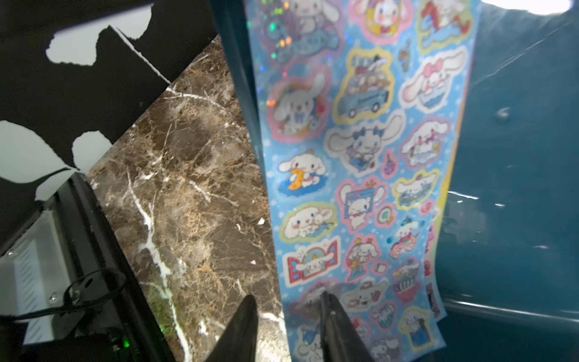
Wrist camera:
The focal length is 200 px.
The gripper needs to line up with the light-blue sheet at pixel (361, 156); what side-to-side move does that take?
The left/right displacement of the light-blue sheet at pixel (361, 156) relative to the tool tip is 27 mm right.
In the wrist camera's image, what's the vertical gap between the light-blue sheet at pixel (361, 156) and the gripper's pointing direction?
The vertical component of the light-blue sheet at pixel (361, 156)'s offset from the gripper axis, in the wrist image, is 63 mm up.
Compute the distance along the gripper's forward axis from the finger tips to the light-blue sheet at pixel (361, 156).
The approach depth from the fingertips to the light-blue sheet at pixel (361, 156) is about 9 mm.
